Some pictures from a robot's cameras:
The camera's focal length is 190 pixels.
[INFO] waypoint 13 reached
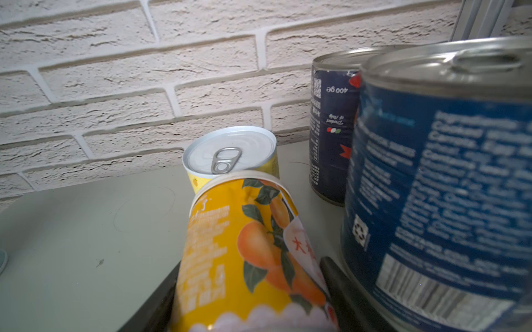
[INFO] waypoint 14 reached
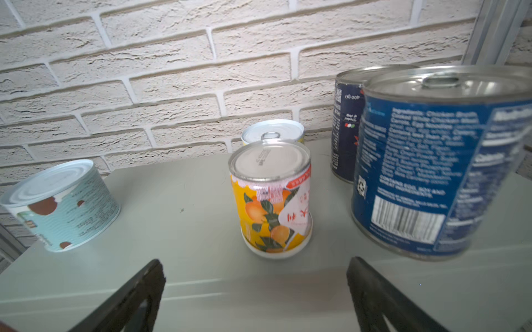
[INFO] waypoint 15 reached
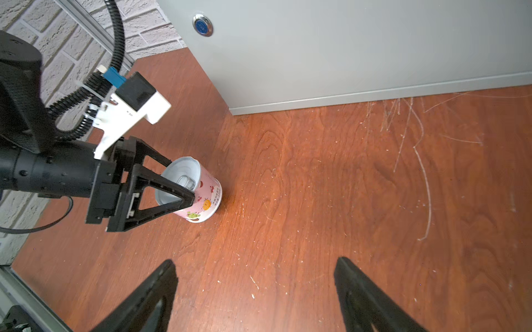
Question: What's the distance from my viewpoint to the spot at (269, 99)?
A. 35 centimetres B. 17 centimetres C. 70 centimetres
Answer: A. 35 centimetres

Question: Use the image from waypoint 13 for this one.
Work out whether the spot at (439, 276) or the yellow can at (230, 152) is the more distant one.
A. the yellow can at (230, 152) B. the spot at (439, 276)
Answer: A. the yellow can at (230, 152)

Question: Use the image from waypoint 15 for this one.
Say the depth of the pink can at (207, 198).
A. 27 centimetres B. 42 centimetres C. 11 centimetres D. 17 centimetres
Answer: A. 27 centimetres

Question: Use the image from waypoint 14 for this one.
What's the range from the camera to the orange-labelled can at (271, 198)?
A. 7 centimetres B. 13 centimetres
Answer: B. 13 centimetres

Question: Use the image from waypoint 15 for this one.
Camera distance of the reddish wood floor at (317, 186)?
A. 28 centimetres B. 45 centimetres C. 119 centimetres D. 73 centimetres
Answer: A. 28 centimetres

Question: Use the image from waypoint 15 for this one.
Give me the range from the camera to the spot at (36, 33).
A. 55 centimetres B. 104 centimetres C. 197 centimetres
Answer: A. 55 centimetres

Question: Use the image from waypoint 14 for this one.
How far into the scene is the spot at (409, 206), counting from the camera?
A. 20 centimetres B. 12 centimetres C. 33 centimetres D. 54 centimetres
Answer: B. 12 centimetres

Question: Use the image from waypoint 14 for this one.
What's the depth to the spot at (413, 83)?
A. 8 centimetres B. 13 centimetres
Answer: B. 13 centimetres

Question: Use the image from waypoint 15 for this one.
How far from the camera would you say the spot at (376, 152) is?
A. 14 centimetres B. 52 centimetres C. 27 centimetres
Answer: C. 27 centimetres

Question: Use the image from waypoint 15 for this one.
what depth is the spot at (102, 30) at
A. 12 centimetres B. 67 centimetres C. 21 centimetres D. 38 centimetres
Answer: B. 67 centimetres

